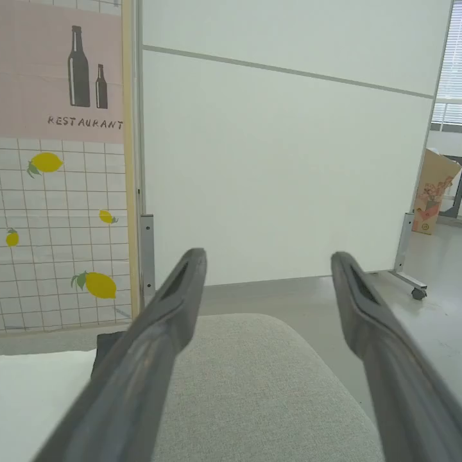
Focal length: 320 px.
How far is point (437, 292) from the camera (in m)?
1.49
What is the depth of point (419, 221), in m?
2.46
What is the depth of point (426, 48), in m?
1.24
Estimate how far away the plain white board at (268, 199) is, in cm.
120.0
